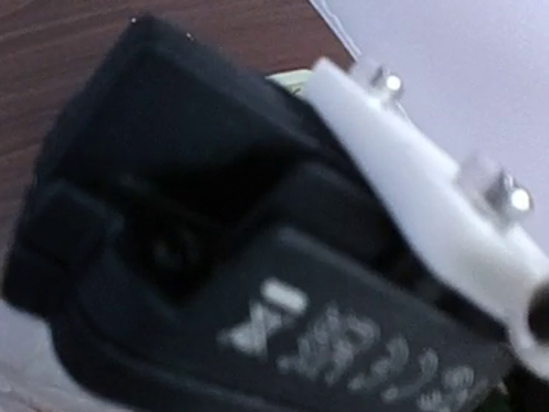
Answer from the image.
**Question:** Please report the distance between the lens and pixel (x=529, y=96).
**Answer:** 53.4 cm

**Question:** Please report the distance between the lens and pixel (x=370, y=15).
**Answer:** 63.4 cm

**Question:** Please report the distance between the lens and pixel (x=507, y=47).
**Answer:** 53.3 cm

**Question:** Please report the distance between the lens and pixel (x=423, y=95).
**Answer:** 62.4 cm

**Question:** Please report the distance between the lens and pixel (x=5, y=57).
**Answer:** 36.5 cm

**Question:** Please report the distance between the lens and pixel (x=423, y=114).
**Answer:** 63.4 cm

